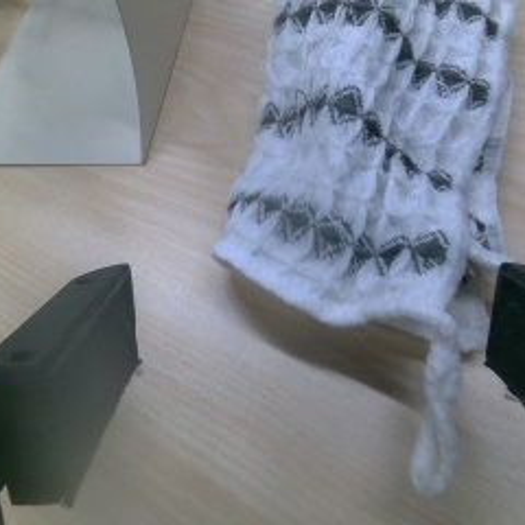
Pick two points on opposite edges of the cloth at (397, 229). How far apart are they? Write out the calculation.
Physical size ≈ 8.3 cm
Endpoints: (232, 192), (503, 253)
Size in the image = √((503 − 232)² + (253 − 192)²) = 278 px
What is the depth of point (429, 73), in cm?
14.8
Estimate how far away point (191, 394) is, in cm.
13.6
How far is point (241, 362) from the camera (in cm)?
13.9
